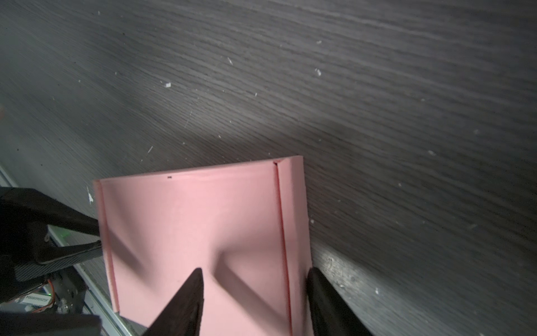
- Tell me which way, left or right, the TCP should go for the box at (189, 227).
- Left
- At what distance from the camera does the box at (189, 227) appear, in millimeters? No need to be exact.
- About 106 millimeters
